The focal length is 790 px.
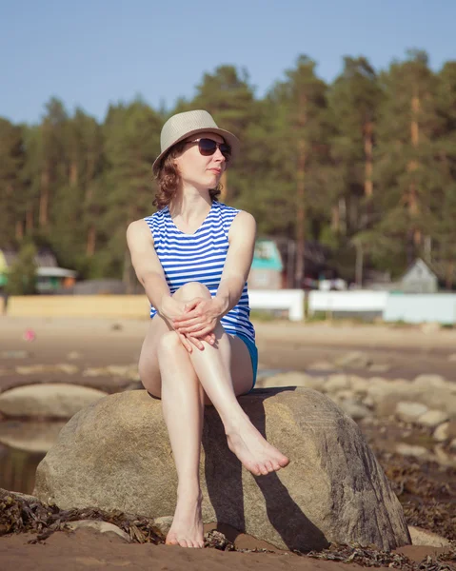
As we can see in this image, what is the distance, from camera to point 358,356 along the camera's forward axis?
14891 millimetres

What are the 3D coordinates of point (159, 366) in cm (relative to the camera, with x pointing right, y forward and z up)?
(-29, 335, -35)

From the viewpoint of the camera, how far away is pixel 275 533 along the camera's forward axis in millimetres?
3529

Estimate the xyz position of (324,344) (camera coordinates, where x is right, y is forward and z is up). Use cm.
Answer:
(250, 2039, -152)

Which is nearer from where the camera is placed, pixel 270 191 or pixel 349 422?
pixel 349 422

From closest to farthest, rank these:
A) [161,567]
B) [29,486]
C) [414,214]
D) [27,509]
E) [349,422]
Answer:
[161,567], [27,509], [349,422], [29,486], [414,214]

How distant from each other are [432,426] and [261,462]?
18.2 feet

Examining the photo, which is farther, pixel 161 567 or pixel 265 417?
pixel 265 417

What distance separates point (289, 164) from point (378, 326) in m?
19.5

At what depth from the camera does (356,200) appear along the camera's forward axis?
50969mm

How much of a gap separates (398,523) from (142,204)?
41883mm

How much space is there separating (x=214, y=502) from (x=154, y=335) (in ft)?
2.69

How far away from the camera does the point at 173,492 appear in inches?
142

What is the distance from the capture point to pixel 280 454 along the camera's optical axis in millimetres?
3098

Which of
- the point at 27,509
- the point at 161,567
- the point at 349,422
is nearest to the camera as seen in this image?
the point at 161,567

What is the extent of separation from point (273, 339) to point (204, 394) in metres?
18.2

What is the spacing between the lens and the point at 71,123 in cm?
6450

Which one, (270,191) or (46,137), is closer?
(270,191)

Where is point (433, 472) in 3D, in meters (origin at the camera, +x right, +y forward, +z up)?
(1.66, 6.32, -1.51)

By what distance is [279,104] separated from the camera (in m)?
62.2

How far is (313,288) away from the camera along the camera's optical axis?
45875 millimetres

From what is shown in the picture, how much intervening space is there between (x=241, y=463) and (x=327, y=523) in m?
0.46

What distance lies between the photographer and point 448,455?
276 inches
